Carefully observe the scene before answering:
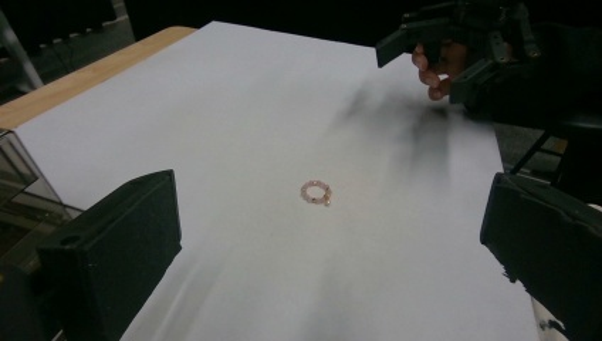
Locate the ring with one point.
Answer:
(317, 192)

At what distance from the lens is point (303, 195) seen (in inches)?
10.93

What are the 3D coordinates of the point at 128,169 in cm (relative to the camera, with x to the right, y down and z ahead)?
(-16.4, -0.1, 29.1)

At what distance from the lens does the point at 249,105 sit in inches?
15.13

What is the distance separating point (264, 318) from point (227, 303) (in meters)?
0.03

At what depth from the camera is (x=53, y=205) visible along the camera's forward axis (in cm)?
18.7

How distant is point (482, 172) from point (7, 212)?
377mm

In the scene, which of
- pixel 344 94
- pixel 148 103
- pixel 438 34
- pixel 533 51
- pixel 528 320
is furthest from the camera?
pixel 344 94

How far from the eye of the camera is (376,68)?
0.48 m

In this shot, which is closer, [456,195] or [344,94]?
[456,195]

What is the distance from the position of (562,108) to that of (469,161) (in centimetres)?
12.3

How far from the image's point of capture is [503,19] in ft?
0.91

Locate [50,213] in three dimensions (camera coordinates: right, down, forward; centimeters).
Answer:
(-15.1, 2.6, 18.4)

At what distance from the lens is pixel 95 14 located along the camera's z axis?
220.7 centimetres

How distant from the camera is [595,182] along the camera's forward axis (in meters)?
0.35

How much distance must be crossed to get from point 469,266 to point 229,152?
0.24m

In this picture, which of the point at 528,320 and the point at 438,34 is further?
the point at 438,34

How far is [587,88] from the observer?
31.5cm
